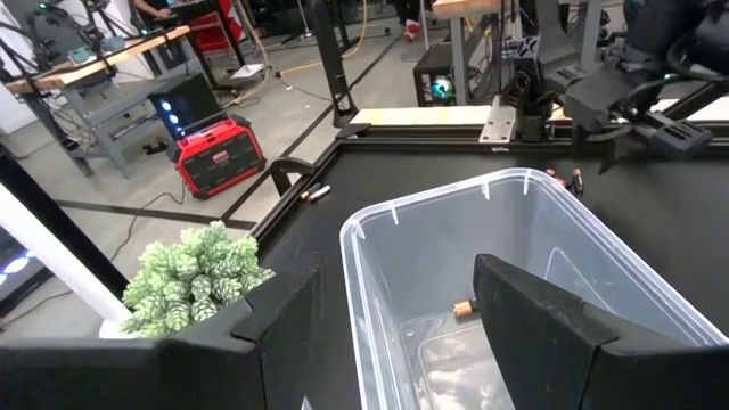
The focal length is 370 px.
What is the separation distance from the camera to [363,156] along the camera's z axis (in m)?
0.74

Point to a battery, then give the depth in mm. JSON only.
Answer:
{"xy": [463, 308], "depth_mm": 399}

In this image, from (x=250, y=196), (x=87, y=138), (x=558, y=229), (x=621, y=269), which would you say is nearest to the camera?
(x=621, y=269)

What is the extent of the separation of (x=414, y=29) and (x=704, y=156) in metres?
4.02

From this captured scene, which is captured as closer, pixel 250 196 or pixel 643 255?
pixel 643 255

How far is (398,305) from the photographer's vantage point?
1.277 ft

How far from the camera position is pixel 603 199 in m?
0.51

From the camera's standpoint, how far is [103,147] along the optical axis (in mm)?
2864

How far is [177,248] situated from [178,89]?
3.15m

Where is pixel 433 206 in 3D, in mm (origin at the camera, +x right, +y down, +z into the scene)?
(60, -1, 339)

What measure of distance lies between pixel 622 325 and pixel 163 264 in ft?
1.29

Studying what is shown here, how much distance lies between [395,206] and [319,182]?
0.39 meters

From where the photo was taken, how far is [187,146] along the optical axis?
2312 millimetres

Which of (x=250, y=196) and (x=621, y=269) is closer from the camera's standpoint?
(x=621, y=269)

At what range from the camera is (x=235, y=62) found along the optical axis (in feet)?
14.83

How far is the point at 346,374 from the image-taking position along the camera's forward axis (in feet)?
1.27

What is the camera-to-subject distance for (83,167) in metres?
3.17

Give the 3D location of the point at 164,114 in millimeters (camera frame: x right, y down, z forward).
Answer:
(-1693, -780, 3047)
